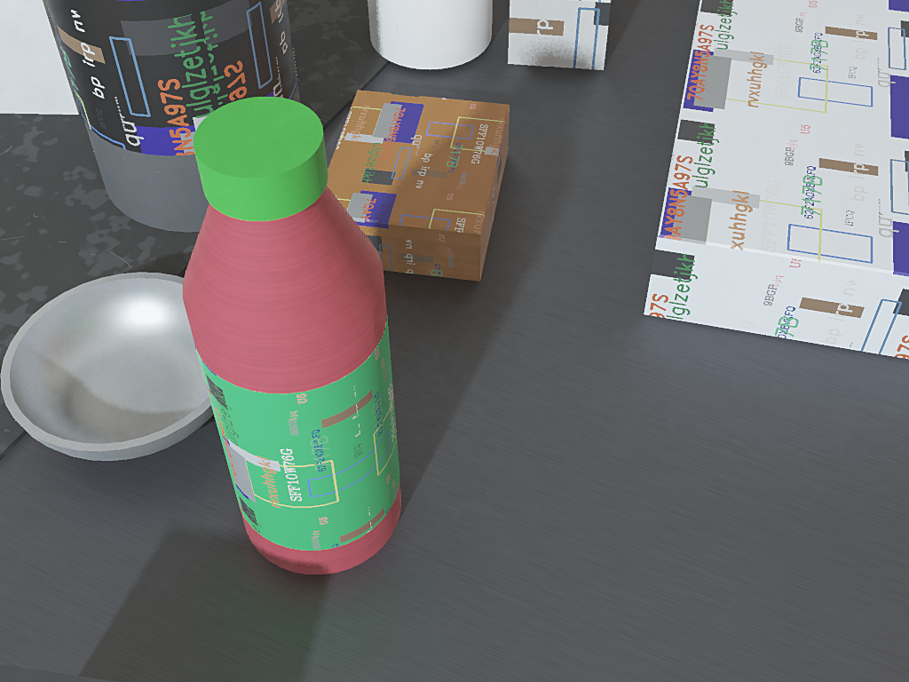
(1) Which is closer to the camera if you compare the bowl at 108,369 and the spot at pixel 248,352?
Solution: the spot at pixel 248,352
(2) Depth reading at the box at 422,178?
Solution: 44.6 cm
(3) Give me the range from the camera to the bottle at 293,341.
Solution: 27.8 cm
